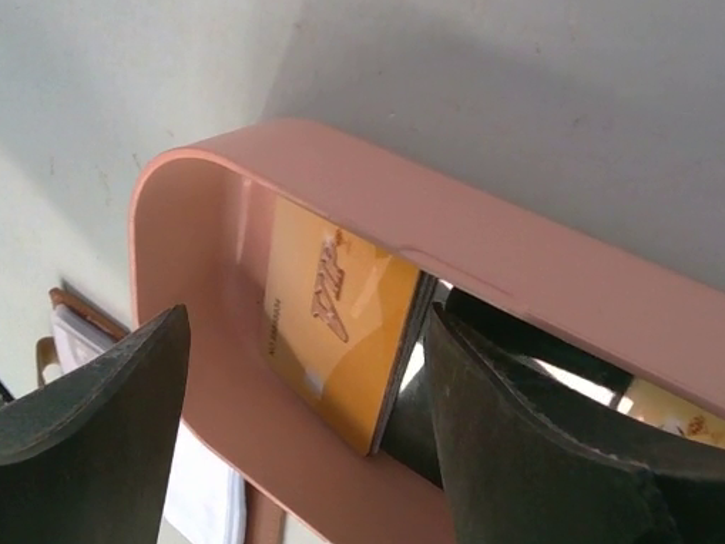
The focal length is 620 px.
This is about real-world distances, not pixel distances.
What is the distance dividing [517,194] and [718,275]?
0.04 metres

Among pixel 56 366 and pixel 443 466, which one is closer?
pixel 443 466

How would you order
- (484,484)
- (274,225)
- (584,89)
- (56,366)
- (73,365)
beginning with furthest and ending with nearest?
(56,366), (73,365), (274,225), (584,89), (484,484)

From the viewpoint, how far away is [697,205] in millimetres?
126

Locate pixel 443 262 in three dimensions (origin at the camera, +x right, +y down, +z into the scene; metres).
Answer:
(0.015, -0.002, 0.114)

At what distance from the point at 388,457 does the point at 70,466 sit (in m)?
0.13

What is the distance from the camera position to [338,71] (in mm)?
160

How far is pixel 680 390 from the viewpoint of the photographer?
10.0cm

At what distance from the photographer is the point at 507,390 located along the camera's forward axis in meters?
0.10

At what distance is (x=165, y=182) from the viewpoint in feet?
0.52

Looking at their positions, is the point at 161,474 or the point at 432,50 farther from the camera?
the point at 432,50

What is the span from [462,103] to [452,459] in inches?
3.12

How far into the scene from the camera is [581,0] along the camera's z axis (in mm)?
122

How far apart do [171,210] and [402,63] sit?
74 mm

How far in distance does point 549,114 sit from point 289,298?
0.295 ft

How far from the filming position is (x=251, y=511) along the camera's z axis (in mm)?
269

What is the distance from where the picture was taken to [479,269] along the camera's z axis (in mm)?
114

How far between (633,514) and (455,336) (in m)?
0.07

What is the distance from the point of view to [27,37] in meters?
0.23

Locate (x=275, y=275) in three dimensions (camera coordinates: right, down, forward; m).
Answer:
(-0.027, 0.001, 0.186)

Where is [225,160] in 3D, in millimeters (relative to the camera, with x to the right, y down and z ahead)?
(-31, -25, 135)

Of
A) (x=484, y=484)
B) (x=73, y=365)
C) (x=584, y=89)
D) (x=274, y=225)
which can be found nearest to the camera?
(x=484, y=484)

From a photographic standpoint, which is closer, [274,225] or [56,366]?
[274,225]
